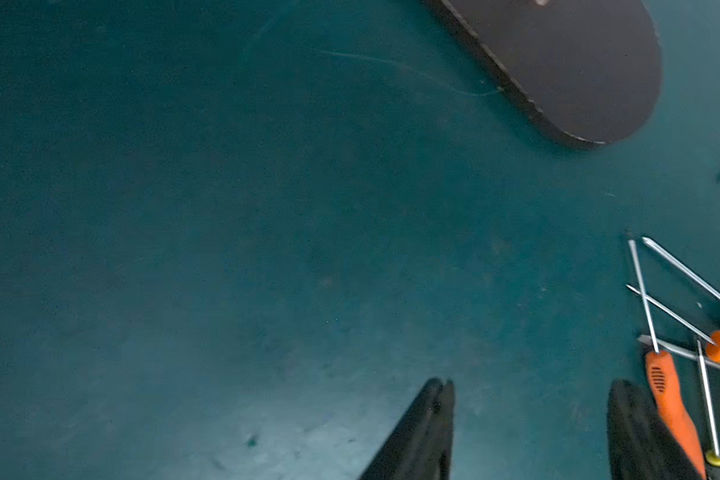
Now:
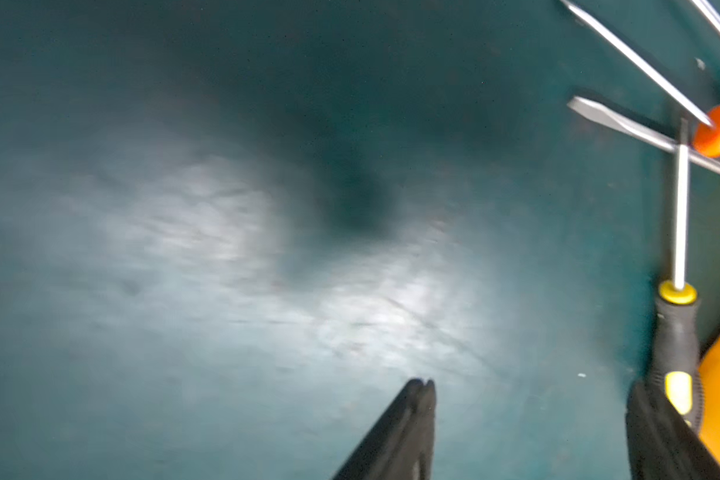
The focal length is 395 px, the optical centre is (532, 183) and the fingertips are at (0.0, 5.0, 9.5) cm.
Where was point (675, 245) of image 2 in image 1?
[710, 422]
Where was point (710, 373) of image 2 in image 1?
out of view
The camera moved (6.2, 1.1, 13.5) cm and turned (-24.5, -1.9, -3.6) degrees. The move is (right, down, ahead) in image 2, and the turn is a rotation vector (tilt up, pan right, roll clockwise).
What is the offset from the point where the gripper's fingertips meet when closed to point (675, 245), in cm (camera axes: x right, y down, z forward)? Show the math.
Same point in image 1: (710, 422)
Lens distortion: small, but non-square pixels can throw off triangulation
Depth ~ 16.8 cm
Right of the camera = (x - centre x) * depth / focal length = (675 - 532) * 16.8 / 395 = 6.1 cm
Down from the camera = (y - centre y) * depth / focal length = (245 - 183) * 16.8 / 395 = 2.6 cm
Offset = (right, down, depth) - fingertips = (6.1, 2.6, 16.8) - (0.0, 5.0, 9.5) = (6.1, -2.4, 7.3) cm
Between the fingers? no
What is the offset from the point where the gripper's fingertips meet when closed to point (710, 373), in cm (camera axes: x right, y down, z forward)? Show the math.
Same point in image 1: out of view, so can't triangulate
Depth ~ 19.9 cm
Right of the camera ~ 9.0 cm
Down from the camera ~ 9.0 cm
Offset = (right, down, depth) - fingertips = (9.0, 9.0, 19.9) - (0.0, 5.0, 9.5) = (9.0, 4.0, 10.4) cm
Between the fingers? no
